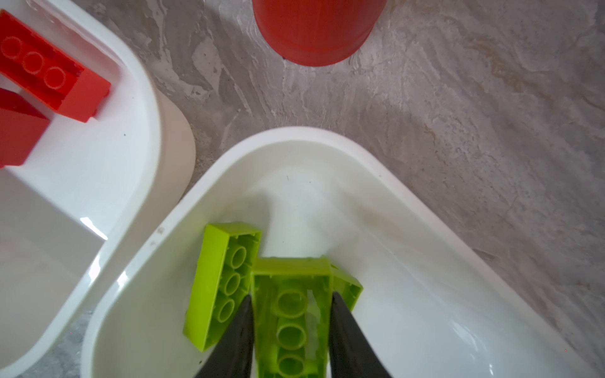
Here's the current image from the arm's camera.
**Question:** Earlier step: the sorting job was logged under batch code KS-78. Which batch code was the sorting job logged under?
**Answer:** KS-78

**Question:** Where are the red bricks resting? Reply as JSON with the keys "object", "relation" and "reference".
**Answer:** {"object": "red bricks", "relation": "in", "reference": "white container at the left"}

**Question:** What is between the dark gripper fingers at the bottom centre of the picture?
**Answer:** A green toy brick

**Question:** In a straight line, how far is the lime green brick at (290,336) from the fingertips?
**Answer:** ~0.6 inches

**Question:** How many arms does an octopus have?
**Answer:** Eight arms

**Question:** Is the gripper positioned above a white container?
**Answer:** Yes, the gripper is above a white container.

